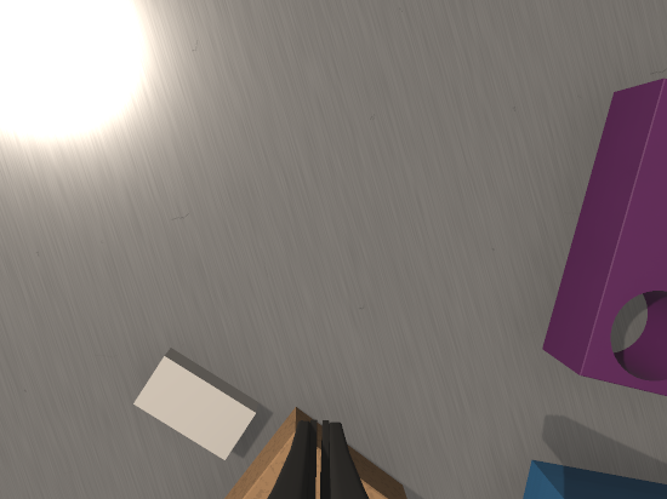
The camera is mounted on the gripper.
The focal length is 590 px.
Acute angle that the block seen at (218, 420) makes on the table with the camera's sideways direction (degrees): 33 deg
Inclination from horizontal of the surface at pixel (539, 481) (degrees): 90 deg
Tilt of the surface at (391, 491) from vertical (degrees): 0 deg
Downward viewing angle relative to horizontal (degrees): 82 deg
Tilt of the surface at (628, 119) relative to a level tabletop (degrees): 90 deg
